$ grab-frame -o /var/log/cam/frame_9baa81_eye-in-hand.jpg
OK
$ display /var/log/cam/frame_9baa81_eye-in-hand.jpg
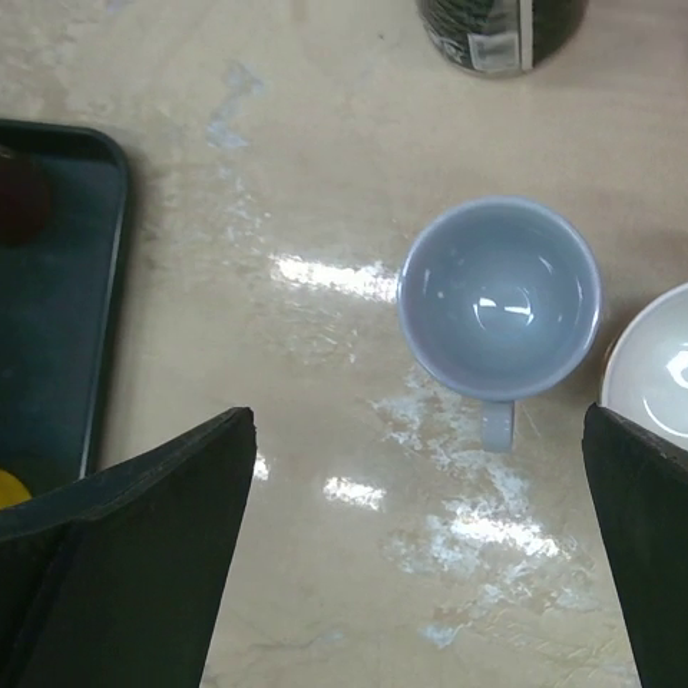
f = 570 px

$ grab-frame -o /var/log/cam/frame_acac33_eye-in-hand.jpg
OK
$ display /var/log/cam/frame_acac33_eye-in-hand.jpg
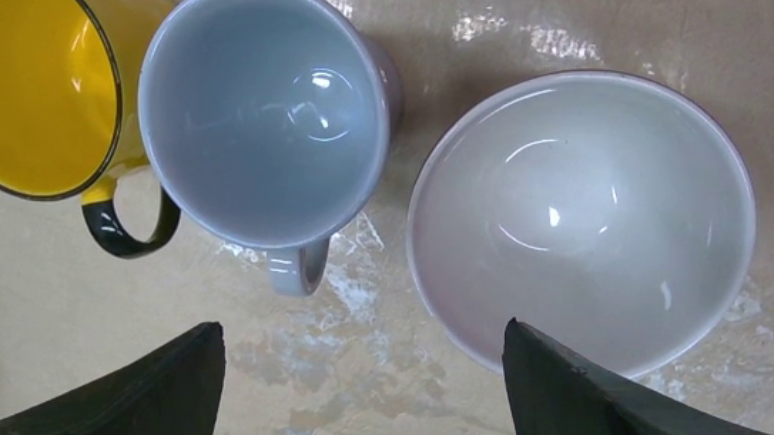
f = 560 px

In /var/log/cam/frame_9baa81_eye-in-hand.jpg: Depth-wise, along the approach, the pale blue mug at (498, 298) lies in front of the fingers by 14 centimeters.
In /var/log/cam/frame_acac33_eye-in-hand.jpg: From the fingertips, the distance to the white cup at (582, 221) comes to 15 centimeters.
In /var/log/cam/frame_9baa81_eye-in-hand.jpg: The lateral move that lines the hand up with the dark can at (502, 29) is 4 centimeters to the right.
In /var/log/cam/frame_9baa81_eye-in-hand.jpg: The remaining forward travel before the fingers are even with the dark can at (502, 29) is 22 centimeters.
